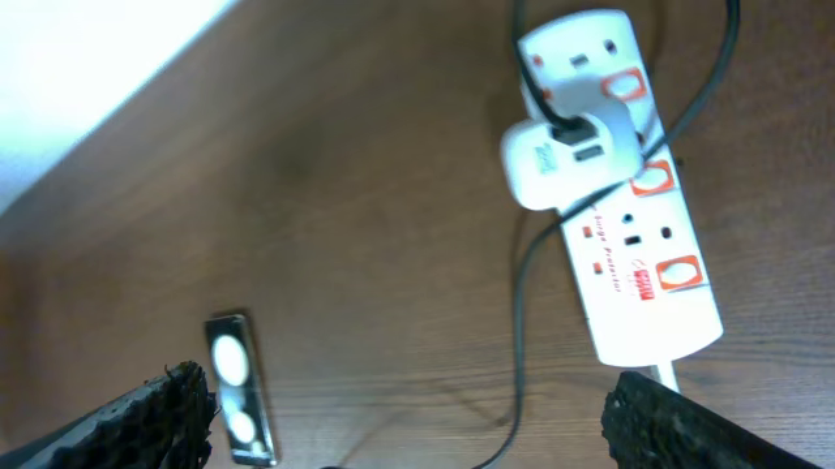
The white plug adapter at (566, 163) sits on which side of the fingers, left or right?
right
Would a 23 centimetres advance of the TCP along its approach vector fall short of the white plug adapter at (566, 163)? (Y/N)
N
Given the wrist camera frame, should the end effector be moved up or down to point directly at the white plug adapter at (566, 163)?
up
